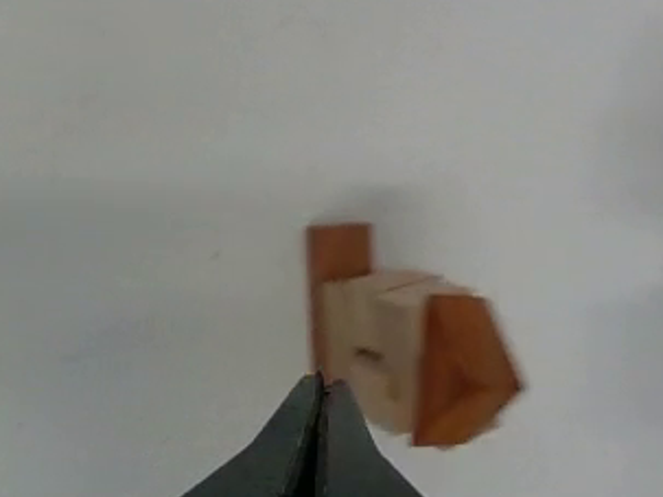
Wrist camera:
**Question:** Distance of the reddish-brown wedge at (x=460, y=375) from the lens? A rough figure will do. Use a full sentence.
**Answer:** The reddish-brown wedge at (x=460, y=375) sits 33 cm from the camera.

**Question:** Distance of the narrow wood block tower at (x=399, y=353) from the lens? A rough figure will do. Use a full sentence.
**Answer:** The narrow wood block tower at (x=399, y=353) sits 34 cm from the camera.

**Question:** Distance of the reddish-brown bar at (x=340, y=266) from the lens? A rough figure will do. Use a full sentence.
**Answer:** The reddish-brown bar at (x=340, y=266) sits 43 cm from the camera.

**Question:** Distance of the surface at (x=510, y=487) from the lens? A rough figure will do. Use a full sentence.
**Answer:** The surface at (x=510, y=487) sits 51 cm from the camera.

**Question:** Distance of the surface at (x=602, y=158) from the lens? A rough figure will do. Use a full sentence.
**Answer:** The surface at (x=602, y=158) sits 53 cm from the camera.

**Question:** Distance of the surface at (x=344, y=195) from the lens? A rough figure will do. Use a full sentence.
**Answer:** The surface at (x=344, y=195) sits 44 cm from the camera.

